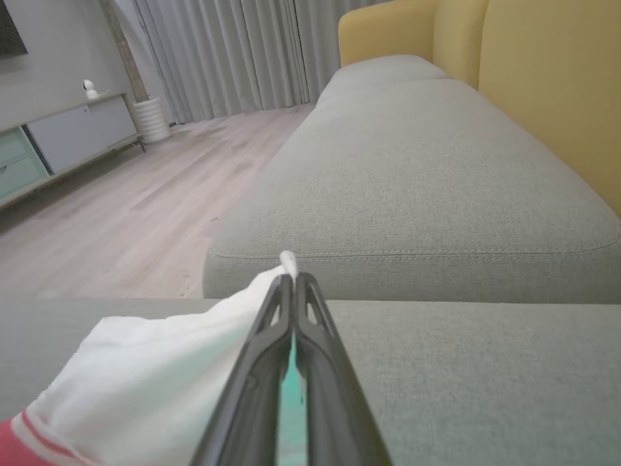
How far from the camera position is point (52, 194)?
2.178 m

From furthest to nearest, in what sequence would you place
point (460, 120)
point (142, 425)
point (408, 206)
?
point (460, 120)
point (408, 206)
point (142, 425)

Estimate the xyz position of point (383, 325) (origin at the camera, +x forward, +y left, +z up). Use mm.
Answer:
(253, -57, -73)

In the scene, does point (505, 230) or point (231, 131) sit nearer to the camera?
point (505, 230)

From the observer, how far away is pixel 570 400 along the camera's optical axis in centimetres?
17.6

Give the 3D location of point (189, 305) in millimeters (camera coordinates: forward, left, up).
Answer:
(324, 125, -75)

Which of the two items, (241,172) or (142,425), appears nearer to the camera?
(142,425)

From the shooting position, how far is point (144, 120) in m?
2.882

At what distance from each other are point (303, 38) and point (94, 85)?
73.32 inches

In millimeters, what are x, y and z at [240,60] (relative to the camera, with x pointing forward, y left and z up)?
(3297, 701, 1711)

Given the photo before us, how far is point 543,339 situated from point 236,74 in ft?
12.087

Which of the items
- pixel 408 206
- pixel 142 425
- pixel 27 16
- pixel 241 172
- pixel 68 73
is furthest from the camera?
pixel 68 73

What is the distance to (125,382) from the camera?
122 mm

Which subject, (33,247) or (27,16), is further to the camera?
(27,16)

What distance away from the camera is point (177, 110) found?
3688 mm

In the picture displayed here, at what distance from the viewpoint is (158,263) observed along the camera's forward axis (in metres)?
1.116

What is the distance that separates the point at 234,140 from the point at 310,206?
222.6 centimetres

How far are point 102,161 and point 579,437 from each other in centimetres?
336.0

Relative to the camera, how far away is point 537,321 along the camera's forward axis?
242 millimetres

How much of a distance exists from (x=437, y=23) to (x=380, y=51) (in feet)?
1.301

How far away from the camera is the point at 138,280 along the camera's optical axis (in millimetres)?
1045

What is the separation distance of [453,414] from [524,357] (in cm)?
6.9

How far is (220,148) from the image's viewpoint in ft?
7.800
